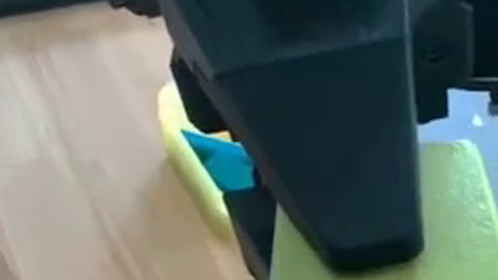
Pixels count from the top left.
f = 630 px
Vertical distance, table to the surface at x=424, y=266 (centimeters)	38.1
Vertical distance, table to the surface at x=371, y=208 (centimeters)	38.1
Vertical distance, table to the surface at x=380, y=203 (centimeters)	38.2
